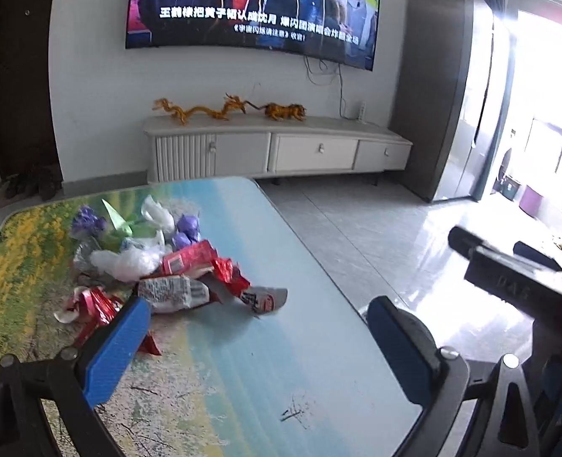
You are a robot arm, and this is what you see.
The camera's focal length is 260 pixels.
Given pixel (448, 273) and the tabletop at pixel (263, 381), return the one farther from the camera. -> Pixel (448, 273), I'd say.
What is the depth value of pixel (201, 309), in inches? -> Estimated at 11.0 inches.
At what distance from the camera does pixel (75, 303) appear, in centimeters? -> Approximately 20.7 centimeters.
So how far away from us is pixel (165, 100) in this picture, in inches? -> Pixel (165, 100) sits about 42.7 inches away.
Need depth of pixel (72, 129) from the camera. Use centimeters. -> About 102.2 centimeters from the camera.
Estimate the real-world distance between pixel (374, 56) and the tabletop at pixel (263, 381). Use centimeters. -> It comes to 194.3 centimeters.
